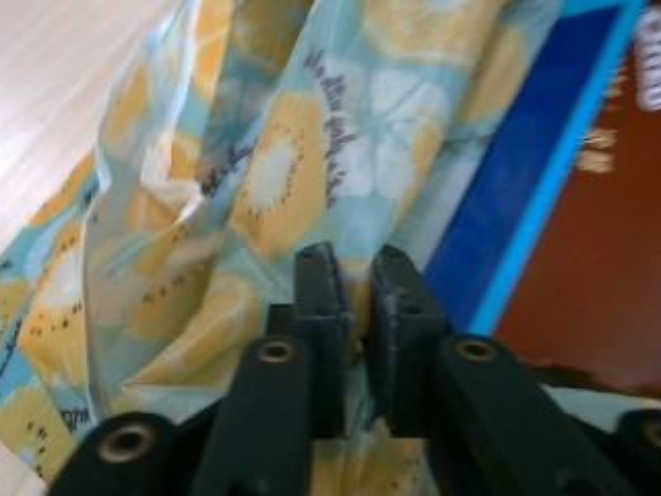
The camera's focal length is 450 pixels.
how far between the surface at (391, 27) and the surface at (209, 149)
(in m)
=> about 0.069 metres
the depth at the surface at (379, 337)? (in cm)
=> about 8.5 centimetres
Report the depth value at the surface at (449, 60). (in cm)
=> about 11.2 centimetres
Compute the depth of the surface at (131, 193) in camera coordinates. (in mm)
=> about 141 millimetres
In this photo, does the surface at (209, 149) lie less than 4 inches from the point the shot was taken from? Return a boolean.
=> false
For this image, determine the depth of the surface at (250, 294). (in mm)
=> about 113 millimetres
